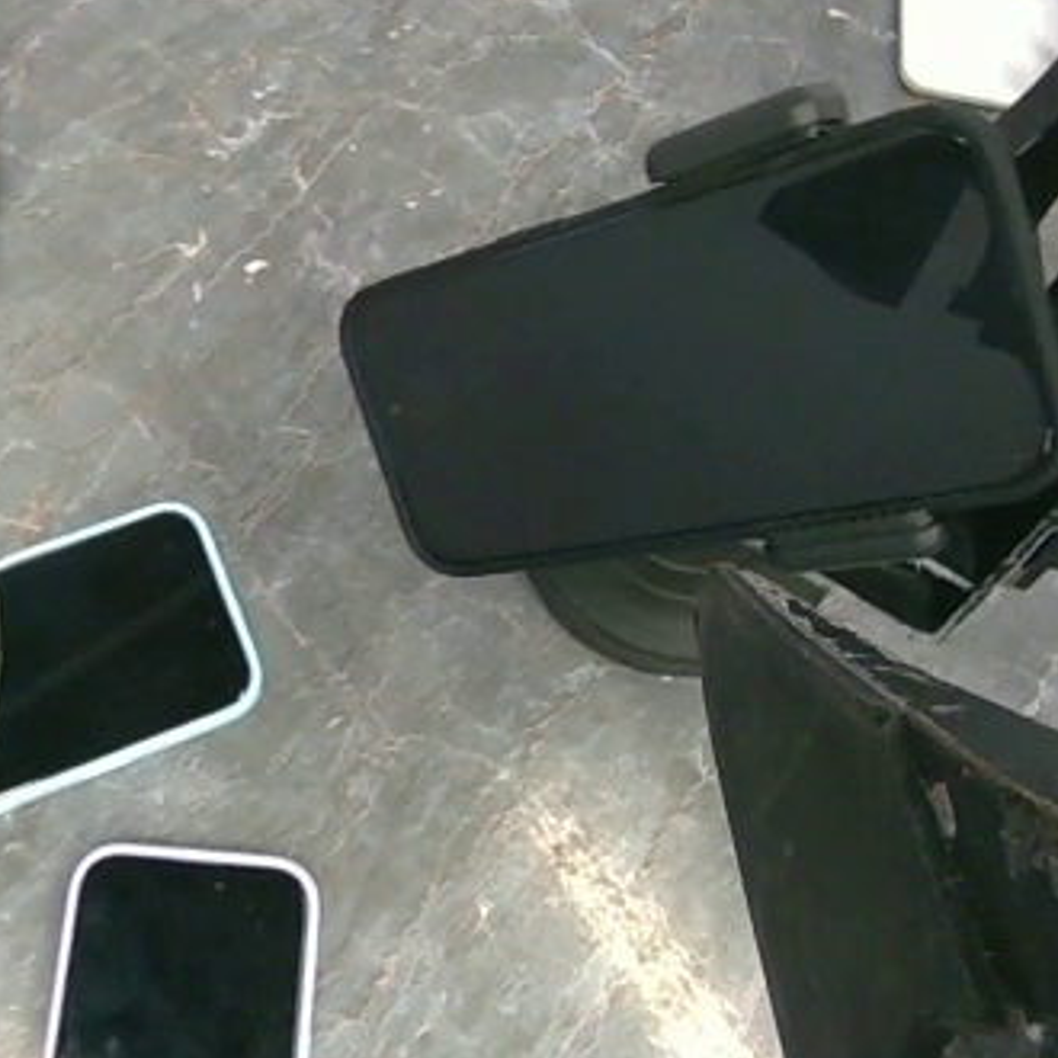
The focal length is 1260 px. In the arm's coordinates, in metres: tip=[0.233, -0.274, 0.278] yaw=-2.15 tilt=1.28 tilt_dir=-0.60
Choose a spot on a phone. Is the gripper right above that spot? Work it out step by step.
Phone: pixel (174, 1053)
Spot straight below the gripper: (302, 837)
Error right in the picture ≈ -0.037 m
Error up in the picture ≈ -0.061 m
Picture right, in the arm's axes = (cos(yaw), sin(yaw)) = (cos(-2.15), sin(-2.15)) = (-0.547, -0.837)
Picture up, in the arm's axes = (-sin(yaw), cos(yaw)) = (0.837, -0.547)
Move = error right × picture right + error up × picture up = -0.037 × (-0.547, -0.837) + (-0.061) × (0.837, -0.547) = (-0.031, 0.064) m
New position = tip + move = (0.233, -0.274) + (-0.031, 0.064) = (0.202, -0.210) m
Length of the move = √((-0.031)² + 0.064²) = 0.071 m
Lined up (within 0.02 m)? 0.071 ≥ 0.02, so no
